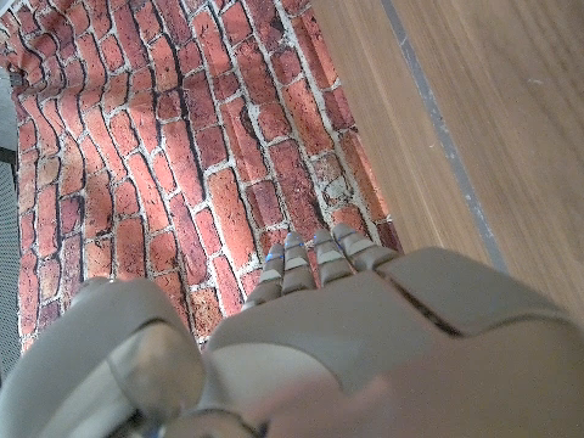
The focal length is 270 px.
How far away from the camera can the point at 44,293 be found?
0.524 meters

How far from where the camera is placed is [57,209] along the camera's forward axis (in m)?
0.587

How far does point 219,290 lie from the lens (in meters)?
0.535

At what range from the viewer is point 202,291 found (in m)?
0.539

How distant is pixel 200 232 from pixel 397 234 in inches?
14.84

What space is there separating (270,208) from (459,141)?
31.5 centimetres

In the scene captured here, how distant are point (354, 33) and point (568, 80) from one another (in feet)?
1.030

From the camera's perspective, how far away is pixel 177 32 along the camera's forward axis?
2.230ft

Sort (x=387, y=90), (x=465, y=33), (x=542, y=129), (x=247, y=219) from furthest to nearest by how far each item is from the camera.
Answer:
(x=247, y=219), (x=387, y=90), (x=465, y=33), (x=542, y=129)

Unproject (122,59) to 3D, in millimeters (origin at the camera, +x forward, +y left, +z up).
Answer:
(700, 474, 411)

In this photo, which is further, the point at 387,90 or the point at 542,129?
the point at 387,90

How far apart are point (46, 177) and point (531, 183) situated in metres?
0.914

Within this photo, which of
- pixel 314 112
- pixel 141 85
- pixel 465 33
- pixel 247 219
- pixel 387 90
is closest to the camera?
pixel 465 33

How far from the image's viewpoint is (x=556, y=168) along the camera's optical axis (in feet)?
0.596

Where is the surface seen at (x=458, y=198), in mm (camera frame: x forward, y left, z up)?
(296, -159, 17)

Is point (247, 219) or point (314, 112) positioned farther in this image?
point (314, 112)

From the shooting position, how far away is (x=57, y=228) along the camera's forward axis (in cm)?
56.8

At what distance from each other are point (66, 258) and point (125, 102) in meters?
0.364

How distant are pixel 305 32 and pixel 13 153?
1633 millimetres

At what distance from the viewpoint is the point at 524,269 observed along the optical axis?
9.30 inches

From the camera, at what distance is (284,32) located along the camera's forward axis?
630mm

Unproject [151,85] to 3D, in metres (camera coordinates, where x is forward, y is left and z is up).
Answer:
(0.642, 0.355, 0.309)

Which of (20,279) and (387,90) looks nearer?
(387,90)
